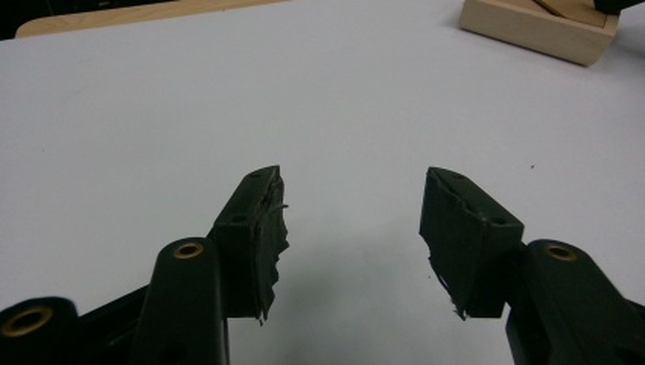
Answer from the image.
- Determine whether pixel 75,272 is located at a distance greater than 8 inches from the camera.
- No.
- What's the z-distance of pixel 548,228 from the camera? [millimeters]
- The depth is 173 millimeters.
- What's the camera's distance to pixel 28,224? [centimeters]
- It's about 16.7 centimeters away.
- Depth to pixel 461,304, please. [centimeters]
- It's about 8.1 centimeters away.
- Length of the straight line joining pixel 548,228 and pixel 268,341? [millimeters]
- Approximately 152 millimeters.
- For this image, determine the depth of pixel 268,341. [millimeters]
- It's 134 millimeters away.
